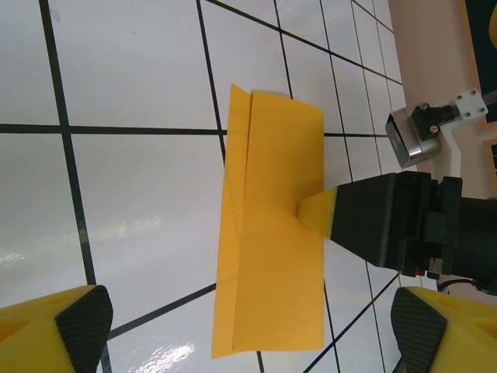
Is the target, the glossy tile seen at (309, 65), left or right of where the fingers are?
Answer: right
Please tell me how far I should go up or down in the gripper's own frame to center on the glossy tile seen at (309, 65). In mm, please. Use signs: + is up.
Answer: 45
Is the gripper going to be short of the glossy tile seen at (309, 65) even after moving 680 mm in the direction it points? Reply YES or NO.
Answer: NO
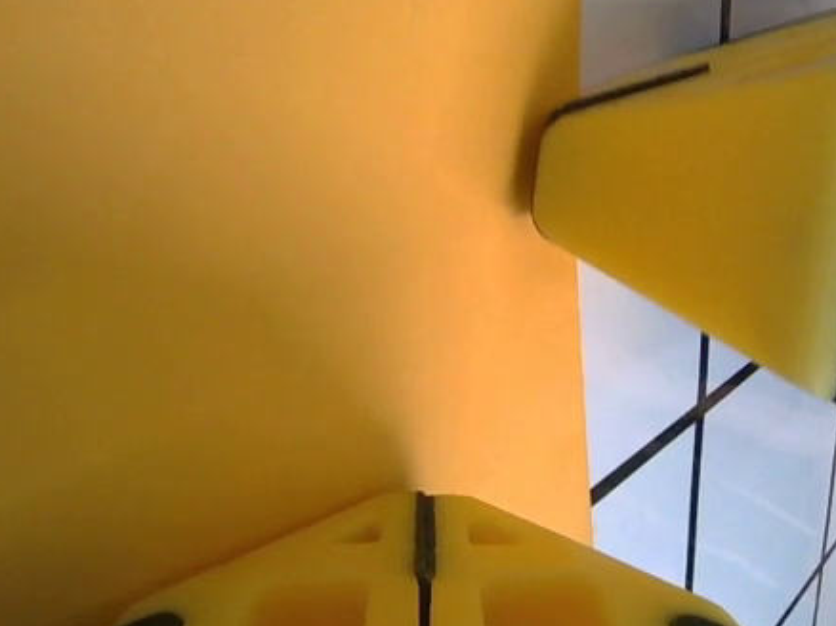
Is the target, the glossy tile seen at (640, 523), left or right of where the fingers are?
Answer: right
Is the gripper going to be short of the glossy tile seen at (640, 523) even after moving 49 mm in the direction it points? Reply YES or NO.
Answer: NO
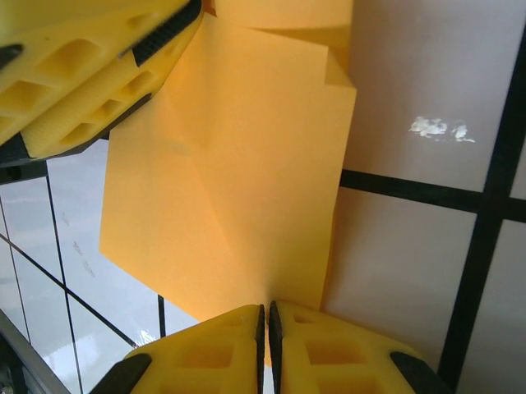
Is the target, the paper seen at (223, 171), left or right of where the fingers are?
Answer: left
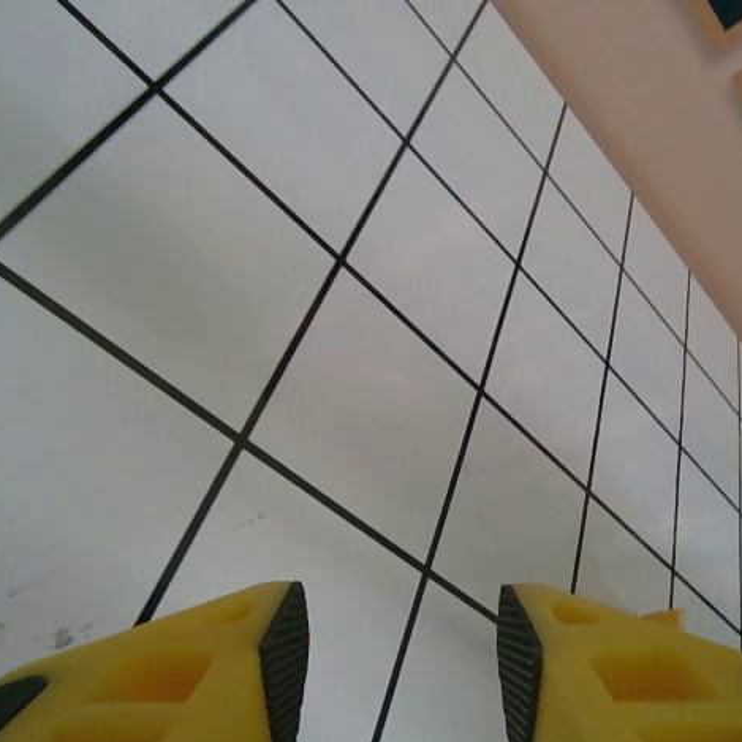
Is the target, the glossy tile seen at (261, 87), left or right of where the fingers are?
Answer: left
